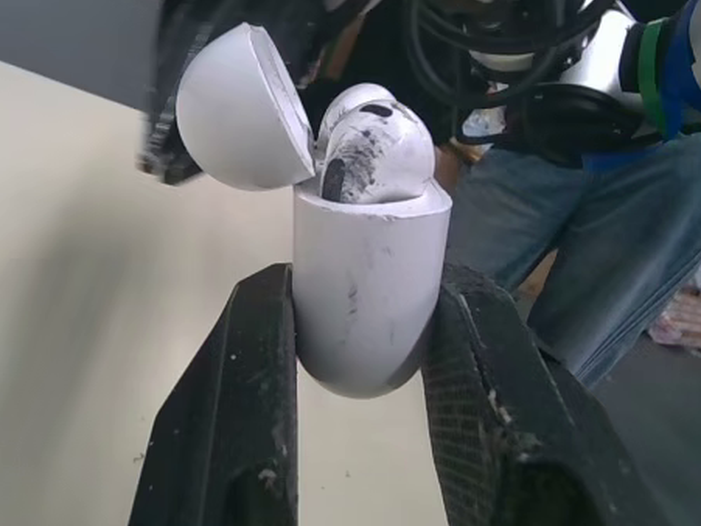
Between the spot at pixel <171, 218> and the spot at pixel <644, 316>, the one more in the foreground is the spot at pixel <171, 218>.
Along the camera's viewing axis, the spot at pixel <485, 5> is 15cm out.
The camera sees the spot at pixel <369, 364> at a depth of 8cm.
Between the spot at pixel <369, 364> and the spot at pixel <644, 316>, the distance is 92cm.
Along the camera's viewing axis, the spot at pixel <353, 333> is 8cm out.
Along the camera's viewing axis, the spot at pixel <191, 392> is 7cm out.
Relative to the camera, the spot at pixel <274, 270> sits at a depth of 9cm.
